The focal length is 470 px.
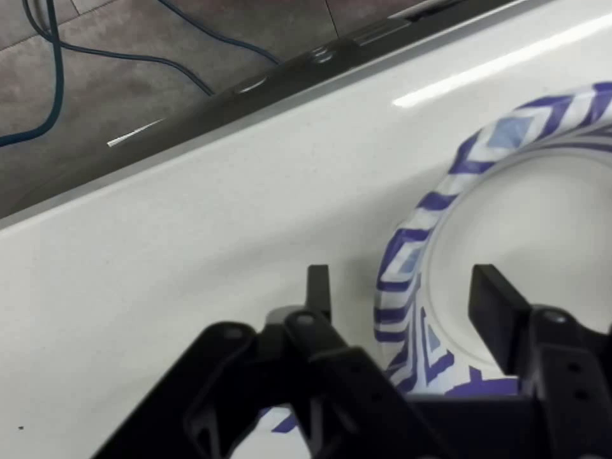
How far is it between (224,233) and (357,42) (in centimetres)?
12.5

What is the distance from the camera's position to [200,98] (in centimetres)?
99.0

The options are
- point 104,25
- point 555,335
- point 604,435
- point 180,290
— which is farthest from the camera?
point 104,25

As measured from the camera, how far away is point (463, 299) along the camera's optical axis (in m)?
0.199

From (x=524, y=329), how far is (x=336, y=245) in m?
0.082

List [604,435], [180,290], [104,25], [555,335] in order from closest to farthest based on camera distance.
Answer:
[604,435], [555,335], [180,290], [104,25]

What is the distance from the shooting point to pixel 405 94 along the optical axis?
17.2cm

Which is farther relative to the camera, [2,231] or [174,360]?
[174,360]

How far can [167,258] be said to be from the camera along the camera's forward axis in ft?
0.621

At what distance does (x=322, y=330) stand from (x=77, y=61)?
102.3 centimetres

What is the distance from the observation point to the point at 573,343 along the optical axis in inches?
4.23

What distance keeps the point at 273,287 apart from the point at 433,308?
2.72 inches

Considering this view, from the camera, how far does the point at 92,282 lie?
0.191 metres

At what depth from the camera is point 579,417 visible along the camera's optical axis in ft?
0.258

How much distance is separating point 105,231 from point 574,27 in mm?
191

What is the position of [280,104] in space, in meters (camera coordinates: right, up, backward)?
(-0.010, 0.051, -0.190)

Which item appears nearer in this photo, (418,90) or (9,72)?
(418,90)

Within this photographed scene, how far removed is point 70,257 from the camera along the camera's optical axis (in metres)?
0.187

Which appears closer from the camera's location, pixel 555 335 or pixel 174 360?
pixel 555 335

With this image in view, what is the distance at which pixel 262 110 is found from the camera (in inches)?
7.58

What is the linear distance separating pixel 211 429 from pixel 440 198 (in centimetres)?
9.5

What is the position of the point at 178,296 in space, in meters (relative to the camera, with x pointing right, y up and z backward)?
(-0.053, -0.028, -0.195)

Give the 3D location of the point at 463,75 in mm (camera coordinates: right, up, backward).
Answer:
(58, 57, -171)
